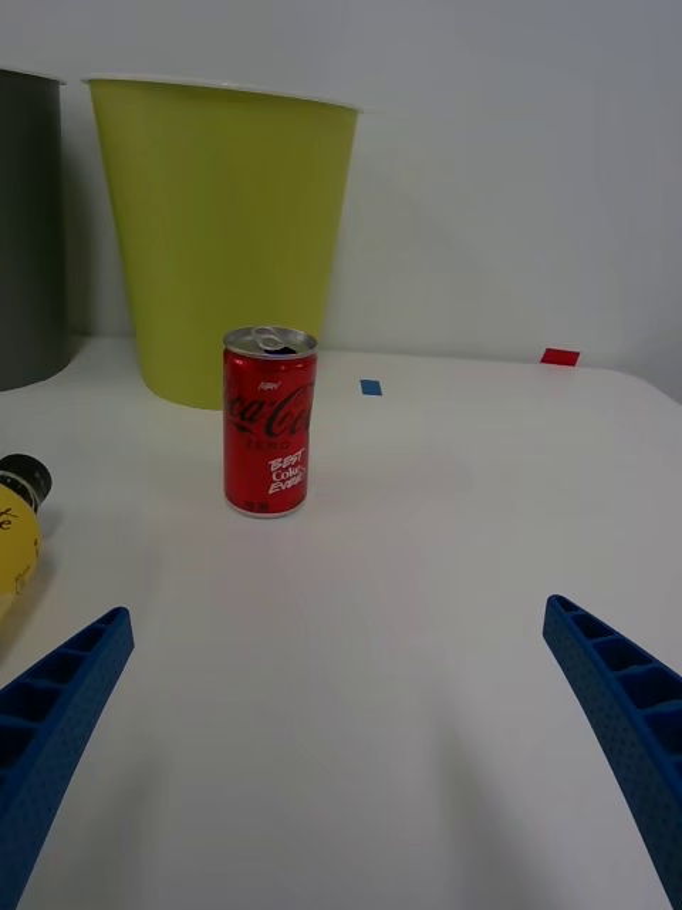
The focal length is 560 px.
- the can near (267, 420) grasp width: 1.9 in
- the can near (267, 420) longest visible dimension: 4.4 in
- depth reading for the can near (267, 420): 11.9 in
